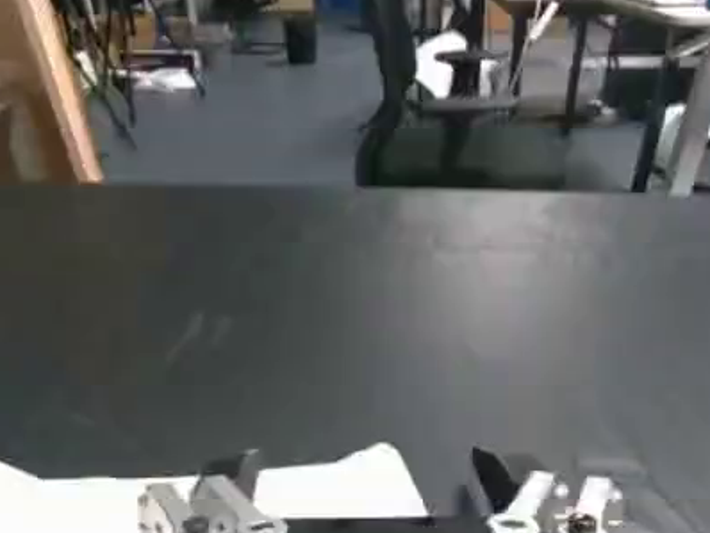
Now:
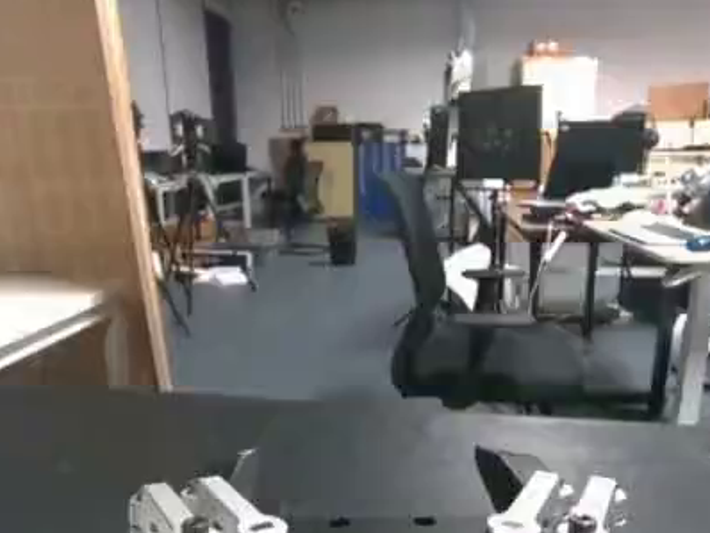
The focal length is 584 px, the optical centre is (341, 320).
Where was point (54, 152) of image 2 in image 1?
out of view
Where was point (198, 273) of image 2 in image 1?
[139, 77]
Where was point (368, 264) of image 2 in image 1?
[330, 62]
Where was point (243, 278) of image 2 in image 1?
[190, 82]
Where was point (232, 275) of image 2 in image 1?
[178, 78]
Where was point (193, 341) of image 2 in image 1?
[138, 154]
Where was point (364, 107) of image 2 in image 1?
out of view
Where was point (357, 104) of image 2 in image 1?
out of view
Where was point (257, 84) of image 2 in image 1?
out of view
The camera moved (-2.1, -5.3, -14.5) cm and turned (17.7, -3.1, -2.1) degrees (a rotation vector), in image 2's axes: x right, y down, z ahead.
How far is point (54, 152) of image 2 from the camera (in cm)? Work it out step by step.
In image 1: out of view, so can't triangulate
Depth by eye ≈ 146.4 cm
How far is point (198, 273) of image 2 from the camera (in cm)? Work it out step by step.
In image 1: (139, 77)
Lens distortion: small
With the camera's turn undone = (139, 77) rotated by (-17.7, 3.1, 2.1) degrees = (192, 266)
Shift in y = 266 - 273 = -7 px, too small to triangulate
Depth by eye ≈ 478.9 cm
